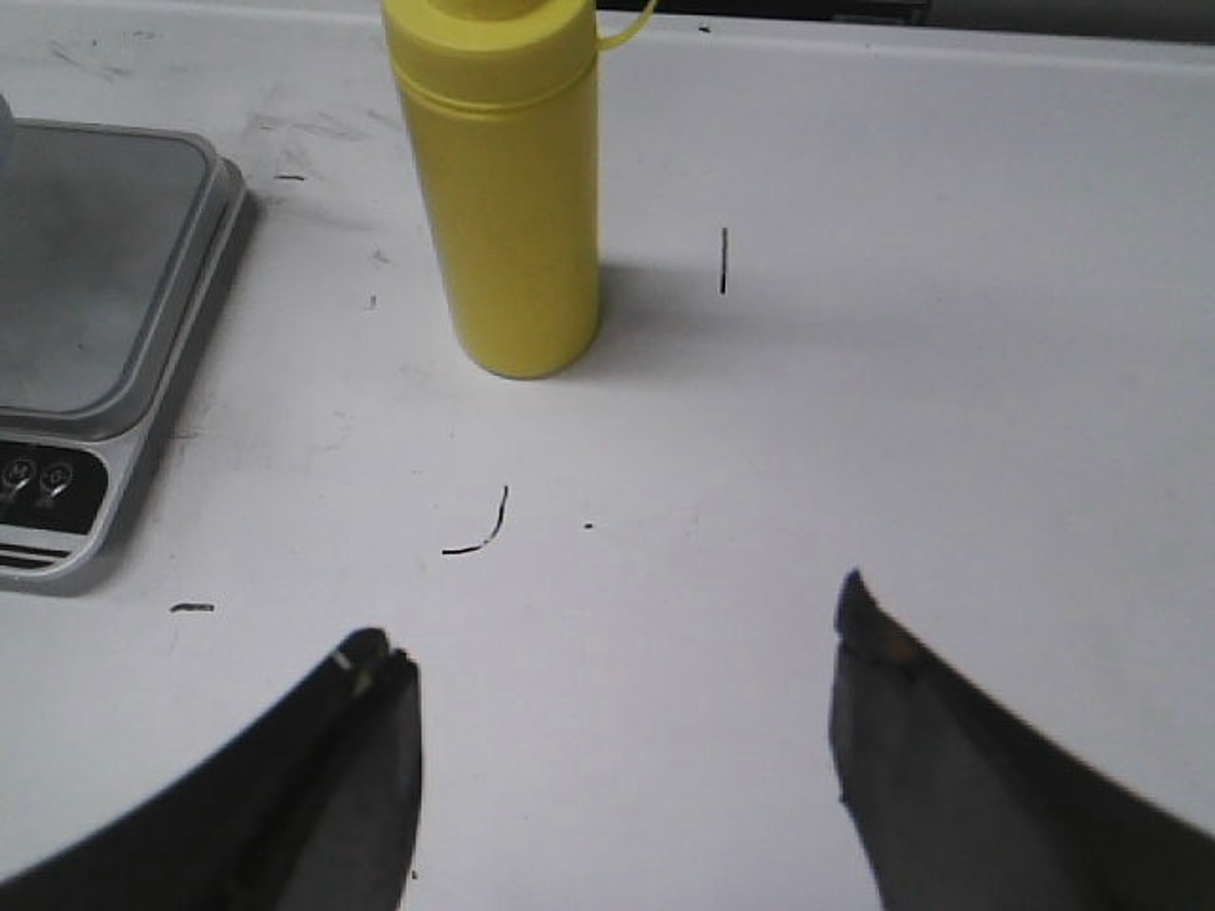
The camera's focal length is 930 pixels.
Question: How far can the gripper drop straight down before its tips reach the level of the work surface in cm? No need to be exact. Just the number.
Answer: 21

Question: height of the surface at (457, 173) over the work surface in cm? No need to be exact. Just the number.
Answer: 12

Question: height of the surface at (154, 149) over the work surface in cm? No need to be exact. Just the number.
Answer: 4

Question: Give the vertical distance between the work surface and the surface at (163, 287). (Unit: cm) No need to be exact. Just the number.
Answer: 4

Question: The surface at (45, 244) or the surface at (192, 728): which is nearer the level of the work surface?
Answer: surface at (192, 728)

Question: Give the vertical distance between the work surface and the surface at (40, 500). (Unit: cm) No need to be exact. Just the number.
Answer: 2

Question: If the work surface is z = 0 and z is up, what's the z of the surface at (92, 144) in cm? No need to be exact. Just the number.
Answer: 4

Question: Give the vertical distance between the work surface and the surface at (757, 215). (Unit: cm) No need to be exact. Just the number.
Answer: 0

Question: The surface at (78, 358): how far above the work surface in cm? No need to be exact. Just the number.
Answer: 4

